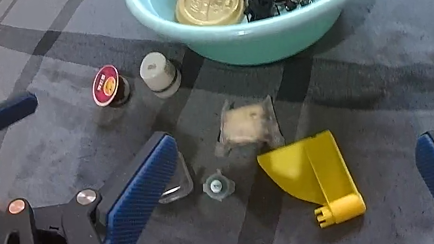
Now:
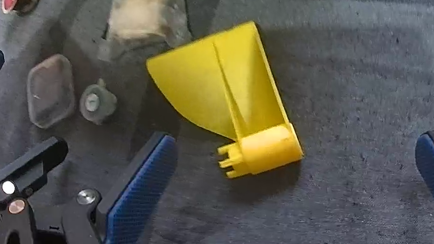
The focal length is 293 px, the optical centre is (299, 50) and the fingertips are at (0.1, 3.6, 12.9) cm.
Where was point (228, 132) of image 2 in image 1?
[319, 200]
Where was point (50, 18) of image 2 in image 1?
[150, 115]
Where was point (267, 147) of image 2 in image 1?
[346, 206]
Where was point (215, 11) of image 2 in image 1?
[298, 121]
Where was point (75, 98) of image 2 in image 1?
[193, 182]
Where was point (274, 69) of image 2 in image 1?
[345, 159]
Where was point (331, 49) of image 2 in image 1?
[377, 145]
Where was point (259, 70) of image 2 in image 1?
[336, 160]
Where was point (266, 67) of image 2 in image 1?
[341, 159]
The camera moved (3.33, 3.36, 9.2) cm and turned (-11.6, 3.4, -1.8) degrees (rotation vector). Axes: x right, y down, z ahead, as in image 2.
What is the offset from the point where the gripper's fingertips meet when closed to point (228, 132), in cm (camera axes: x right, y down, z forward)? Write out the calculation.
In image 1: (319, 200)
Lens distortion: too large to triangulate
Estimated depth ≈ 13.5 cm
Right of the camera ≈ -3.4 cm
Down from the camera ≈ 4.0 cm
From the fingertips = (right, down, depth) - fingertips = (-3.4, 4.0, 13.5) - (0.1, 3.6, 12.9) = (-3.5, 0.4, 0.6) cm
Is that point where the fingertips would close? maybe
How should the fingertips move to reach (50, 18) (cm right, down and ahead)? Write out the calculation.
In image 1: (150, 115)
Lens distortion: too large to triangulate
Estimated depth ≈ 17.2 cm
Right of the camera ≈ -20.1 cm
Down from the camera ≈ -2.5 cm
From the fingertips = (right, down, depth) - fingertips = (-20.1, -2.5, 17.2) - (0.1, 3.6, 12.9) = (-20.2, -6.1, 4.3) cm
Is that point where the fingertips would close? no
